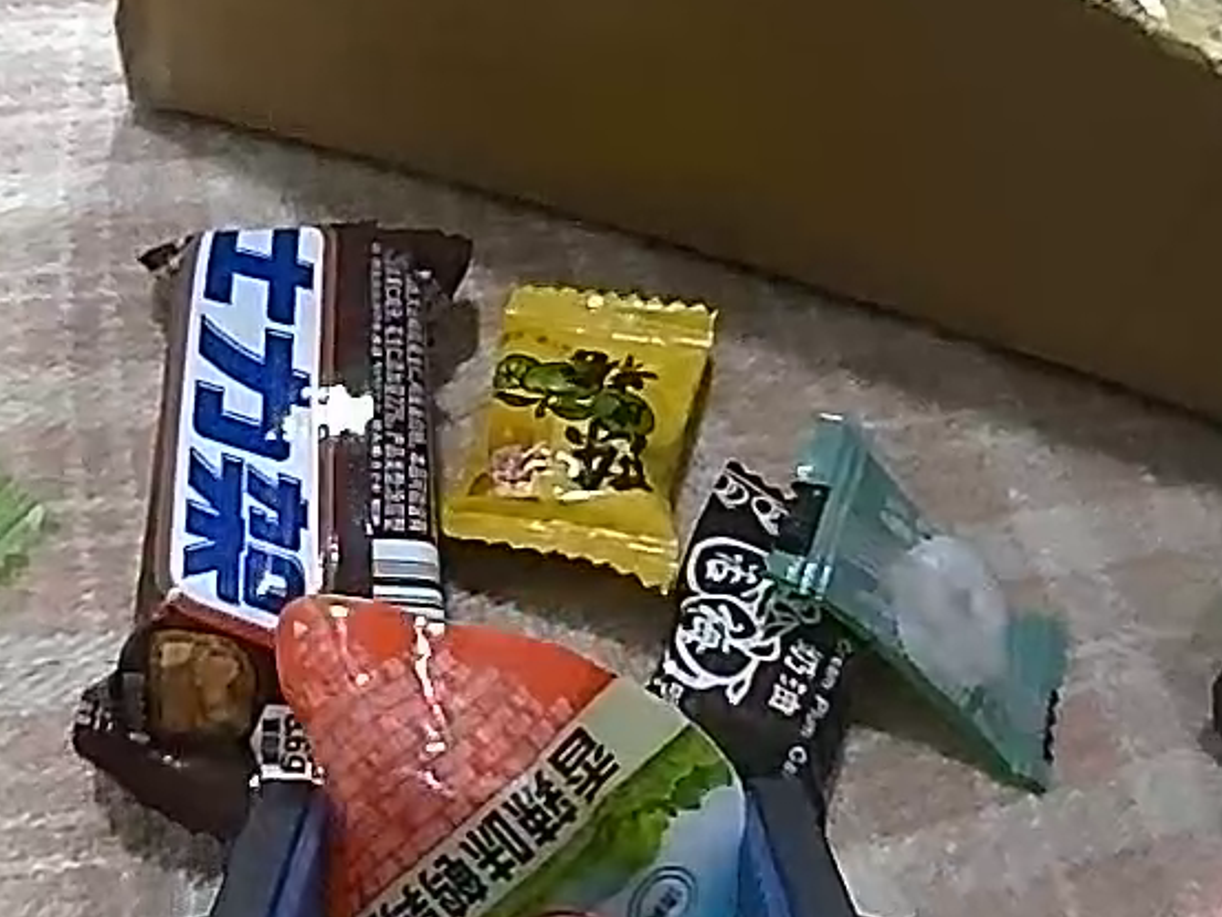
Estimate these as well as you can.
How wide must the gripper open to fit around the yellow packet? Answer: approx. 25 millimeters
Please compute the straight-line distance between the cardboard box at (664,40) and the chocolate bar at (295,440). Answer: approx. 68 millimeters
